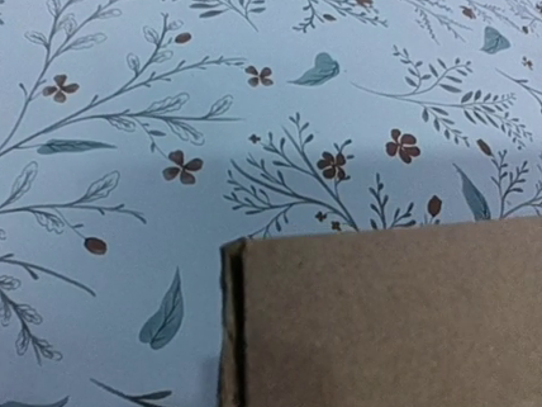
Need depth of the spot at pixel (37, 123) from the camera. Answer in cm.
About 14.8cm.

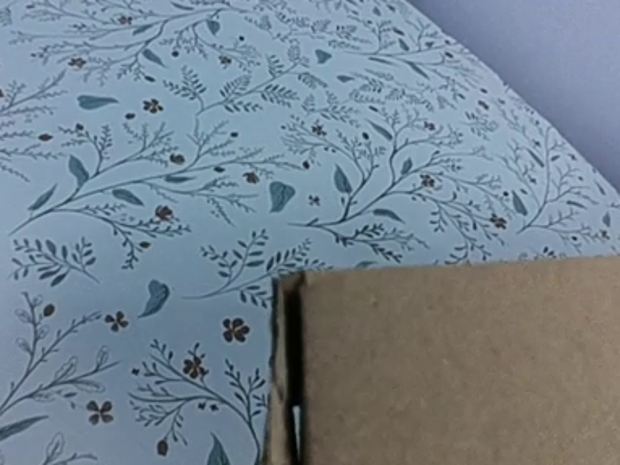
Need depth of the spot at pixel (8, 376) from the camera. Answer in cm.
About 24.6cm.

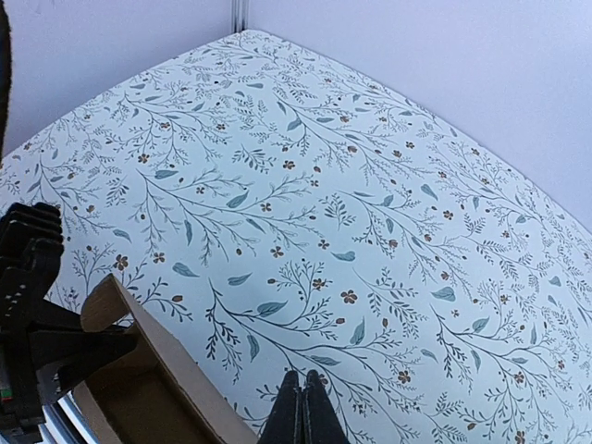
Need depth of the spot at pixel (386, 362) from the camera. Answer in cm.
About 29.0cm.

